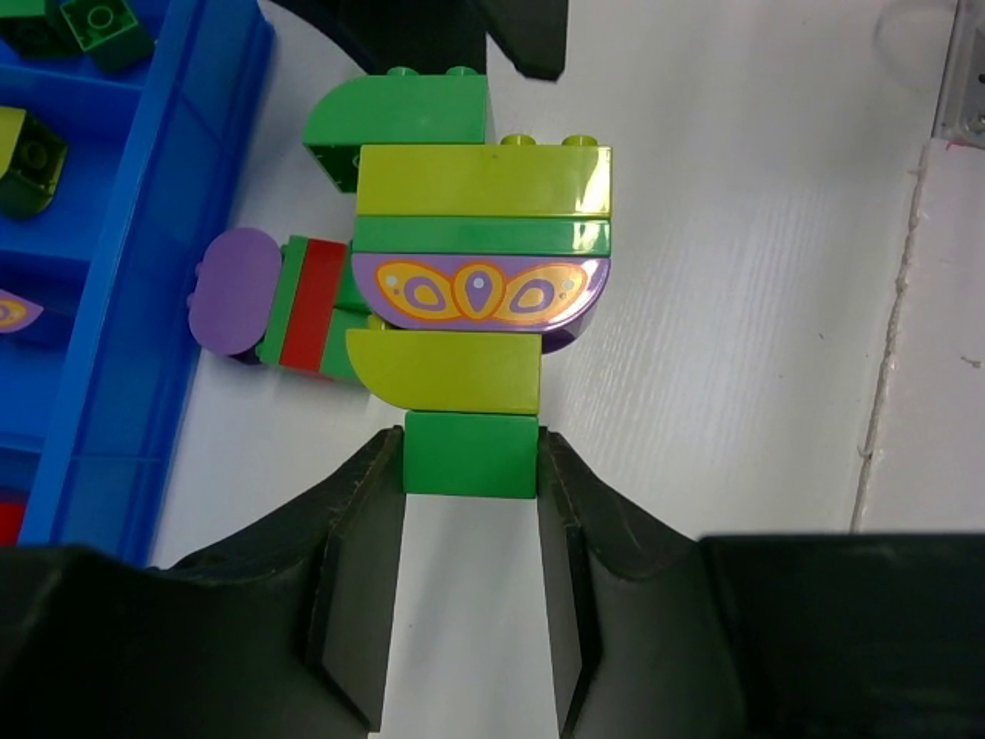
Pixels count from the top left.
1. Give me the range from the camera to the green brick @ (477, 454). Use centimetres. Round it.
Roughly 14 cm.
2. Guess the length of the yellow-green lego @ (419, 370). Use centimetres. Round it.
About 4 cm.
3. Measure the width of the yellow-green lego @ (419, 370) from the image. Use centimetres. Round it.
About 2 cm across.
